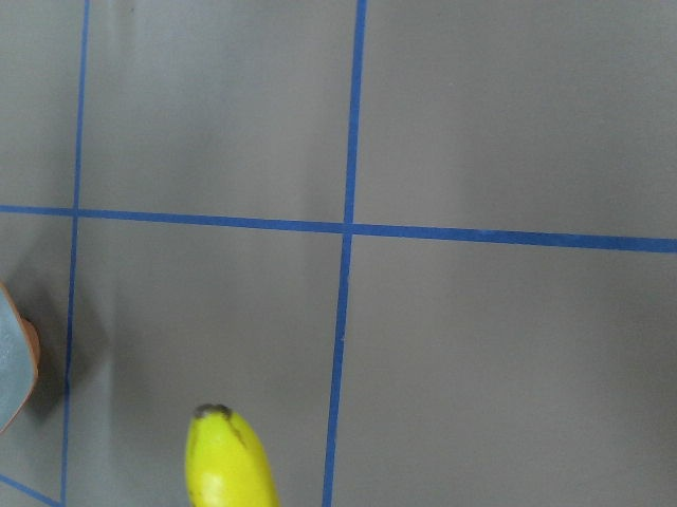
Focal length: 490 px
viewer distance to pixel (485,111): 40 centimetres
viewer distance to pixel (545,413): 38 centimetres
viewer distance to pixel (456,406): 41 centimetres
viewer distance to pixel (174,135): 55 centimetres
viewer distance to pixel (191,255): 54 centimetres
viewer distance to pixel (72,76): 61 centimetres
